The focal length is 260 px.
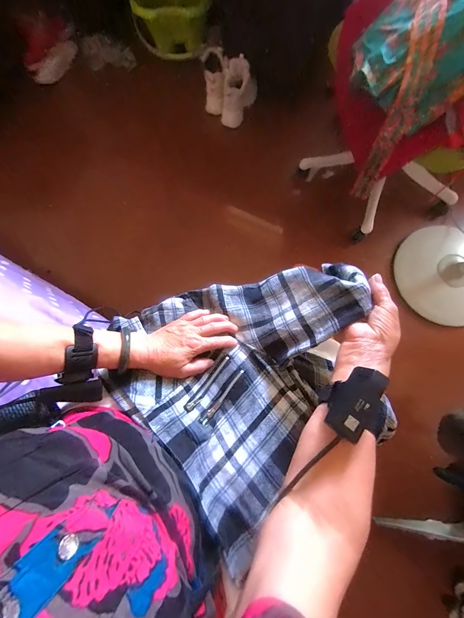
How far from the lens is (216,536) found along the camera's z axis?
0.304m

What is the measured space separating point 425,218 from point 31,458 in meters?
1.372

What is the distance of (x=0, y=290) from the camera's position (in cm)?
51.0

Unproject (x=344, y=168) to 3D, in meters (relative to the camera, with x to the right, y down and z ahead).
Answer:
(0.444, -0.554, 1.020)

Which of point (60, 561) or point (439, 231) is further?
point (439, 231)

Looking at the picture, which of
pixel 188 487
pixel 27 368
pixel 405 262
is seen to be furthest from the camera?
pixel 405 262

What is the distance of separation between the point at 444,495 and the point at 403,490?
0.387 ft

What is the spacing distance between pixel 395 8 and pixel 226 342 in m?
0.884

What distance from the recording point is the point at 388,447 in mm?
1064

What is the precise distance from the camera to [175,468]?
12.43 inches

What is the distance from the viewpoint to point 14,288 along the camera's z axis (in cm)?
52.8

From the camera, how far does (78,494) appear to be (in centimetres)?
20.8

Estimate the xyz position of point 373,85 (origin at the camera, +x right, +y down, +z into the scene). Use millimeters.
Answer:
(323, -509, 587)

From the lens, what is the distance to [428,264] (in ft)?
3.245

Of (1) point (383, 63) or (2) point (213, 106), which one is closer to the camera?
(1) point (383, 63)

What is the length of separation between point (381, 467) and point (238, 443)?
1.001 meters

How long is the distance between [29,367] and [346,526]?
0.354 meters

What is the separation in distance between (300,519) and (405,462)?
1057mm

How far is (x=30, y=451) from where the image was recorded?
8.42 inches

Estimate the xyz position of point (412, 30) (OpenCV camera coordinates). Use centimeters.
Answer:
(38.6, -59.6, 55.2)

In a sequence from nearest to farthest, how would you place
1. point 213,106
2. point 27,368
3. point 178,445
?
point 27,368 < point 178,445 < point 213,106

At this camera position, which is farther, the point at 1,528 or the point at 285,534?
the point at 285,534

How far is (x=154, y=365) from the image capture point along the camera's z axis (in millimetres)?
378
